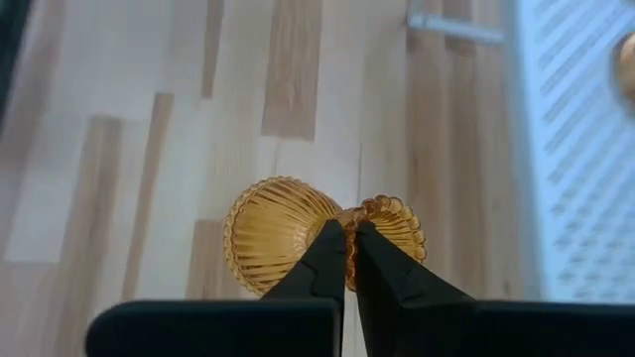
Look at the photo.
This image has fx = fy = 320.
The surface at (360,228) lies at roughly 95 millimeters from the camera.
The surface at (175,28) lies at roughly 273 millimeters from the camera.
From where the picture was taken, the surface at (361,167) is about 286 millimeters away.
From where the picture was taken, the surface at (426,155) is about 303 millimeters away.
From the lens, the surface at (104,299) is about 223 millimeters away.
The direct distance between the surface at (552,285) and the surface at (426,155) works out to 172 millimeters.
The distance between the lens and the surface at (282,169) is 269 millimeters.
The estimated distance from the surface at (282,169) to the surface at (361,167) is 70 millimeters.
